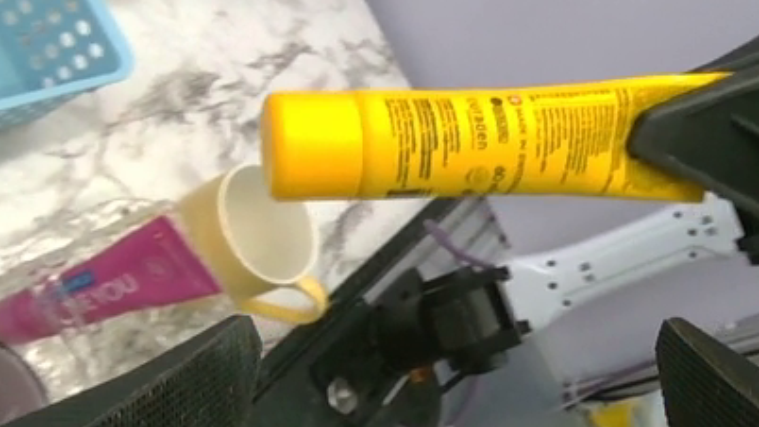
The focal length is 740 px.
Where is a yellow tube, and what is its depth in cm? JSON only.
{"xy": [544, 140], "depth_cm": 21.2}
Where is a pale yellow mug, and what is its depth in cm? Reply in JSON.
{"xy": [259, 240], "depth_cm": 51.3}
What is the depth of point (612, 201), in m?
0.894
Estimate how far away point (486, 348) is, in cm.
60.1
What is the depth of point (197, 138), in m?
0.578
